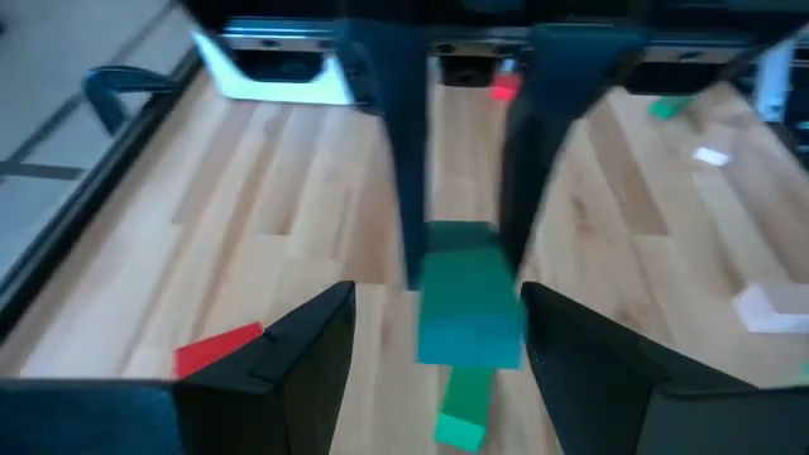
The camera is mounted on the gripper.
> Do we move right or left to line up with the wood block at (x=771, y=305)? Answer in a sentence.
To center on the wood block at (x=771, y=305), the arm must translate right.
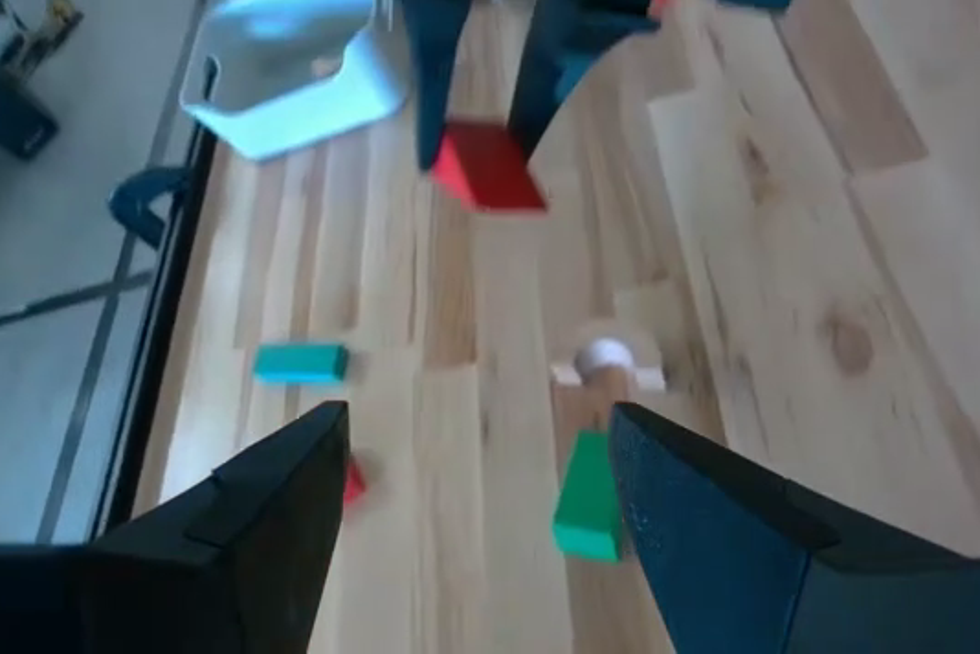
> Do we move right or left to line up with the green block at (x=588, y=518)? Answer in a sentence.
To center on the green block at (x=588, y=518), the arm must translate right.
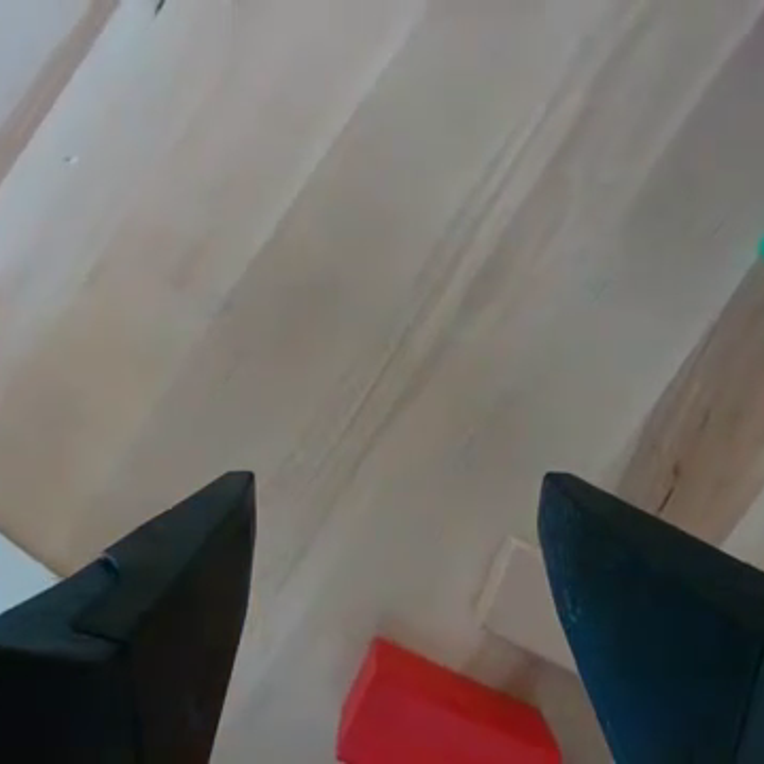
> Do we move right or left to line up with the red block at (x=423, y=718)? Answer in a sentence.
To center on the red block at (x=423, y=718), the arm must translate right.
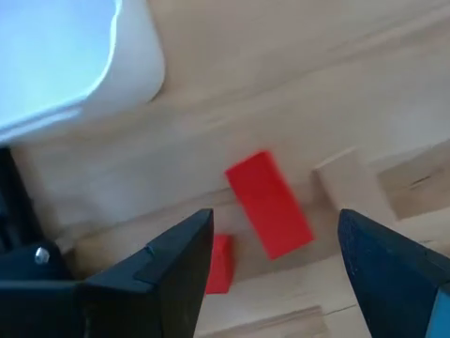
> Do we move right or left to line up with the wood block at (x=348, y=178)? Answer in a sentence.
To center on the wood block at (x=348, y=178), the arm must translate right.
